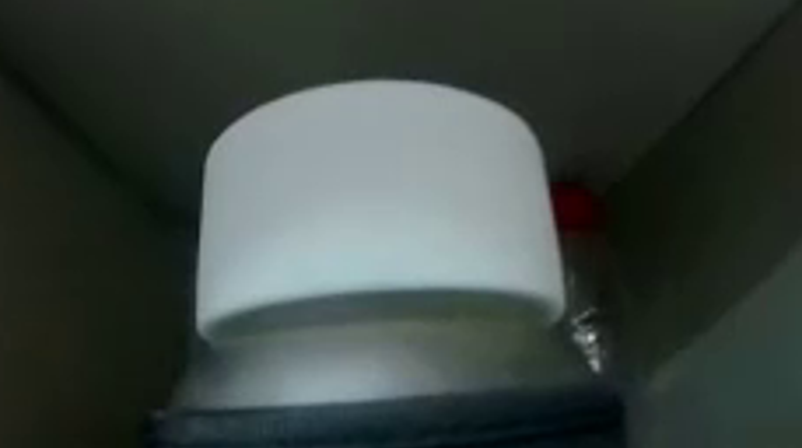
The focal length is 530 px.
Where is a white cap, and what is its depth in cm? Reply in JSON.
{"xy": [337, 190], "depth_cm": 8.6}
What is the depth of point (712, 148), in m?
0.201
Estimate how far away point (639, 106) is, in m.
0.209
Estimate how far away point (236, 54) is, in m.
0.166
